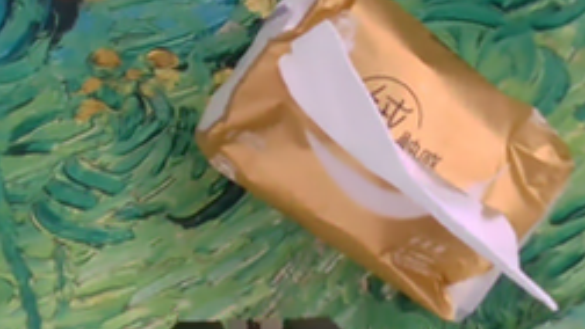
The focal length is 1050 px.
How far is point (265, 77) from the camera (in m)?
0.407
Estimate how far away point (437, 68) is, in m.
0.413
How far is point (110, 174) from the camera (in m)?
0.459
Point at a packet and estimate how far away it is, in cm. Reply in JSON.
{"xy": [358, 126], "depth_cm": 36.0}
